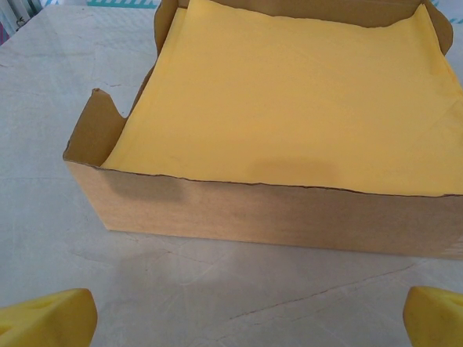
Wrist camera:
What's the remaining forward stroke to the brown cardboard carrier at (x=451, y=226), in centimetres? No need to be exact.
Around 5cm forward.
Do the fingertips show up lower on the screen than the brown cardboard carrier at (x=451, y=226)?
Yes.
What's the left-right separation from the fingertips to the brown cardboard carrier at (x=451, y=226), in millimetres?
Around 92mm right.
